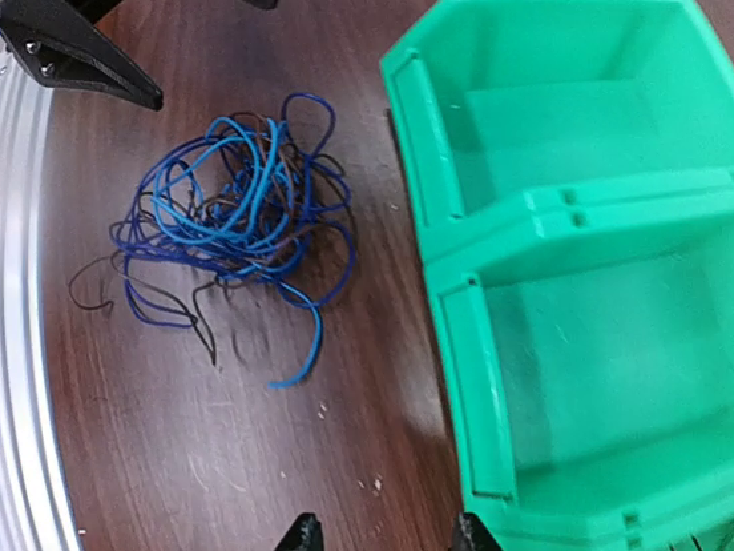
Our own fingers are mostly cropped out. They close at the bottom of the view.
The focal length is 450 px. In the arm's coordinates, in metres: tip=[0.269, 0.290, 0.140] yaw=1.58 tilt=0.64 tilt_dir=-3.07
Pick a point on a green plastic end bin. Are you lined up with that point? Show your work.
Green plastic end bin: at (540, 97)
Where the gripper would land if lowered straight down: (399, 459)
Gap right in the picture ≈ 0.093 m
Gap up in the picture ≈ 0.202 m
Picture right, in the arm's axes = (cos(yaw), sin(yaw)) = (cos(1.58), sin(1.58)) = (-0.009, 1.000)
Picture up, in the arm's axes = (-sin(yaw), cos(yaw)) = (-1.000, -0.009)
Move = gap right × picture right + gap up × picture up = 0.093 × (-0.009, 1.000) + 0.202 × (-1.000, -0.009) = (-0.203, 0.091) m
Target = tip + move = (0.269, 0.290) + (-0.203, 0.091) = (0.066, 0.381) m
Distance to move = √((-0.203)² + 0.091²) = 0.222 m
Lined up (within 0.02 m)? 0.222 ≥ 0.02, so no
